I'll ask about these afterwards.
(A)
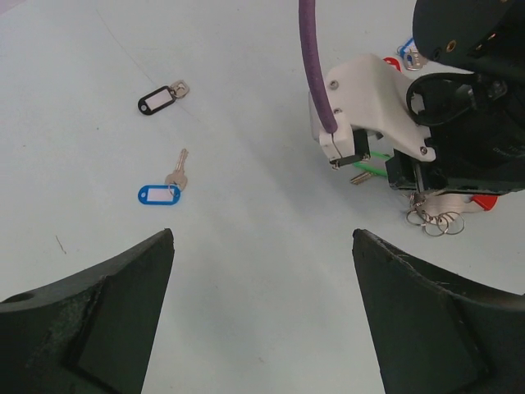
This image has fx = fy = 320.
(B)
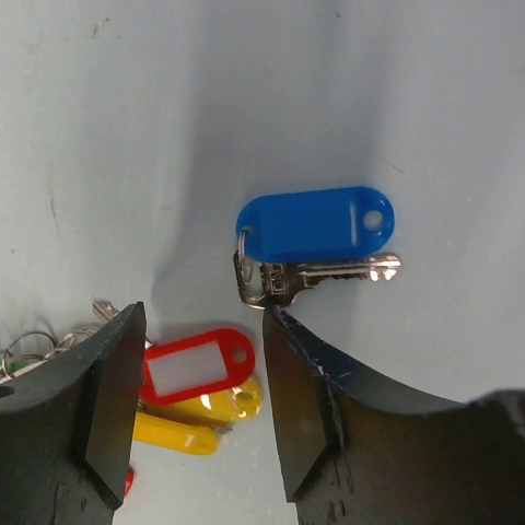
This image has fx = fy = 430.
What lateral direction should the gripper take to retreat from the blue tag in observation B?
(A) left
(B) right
A
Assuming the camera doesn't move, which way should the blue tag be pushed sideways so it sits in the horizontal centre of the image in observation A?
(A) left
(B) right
B
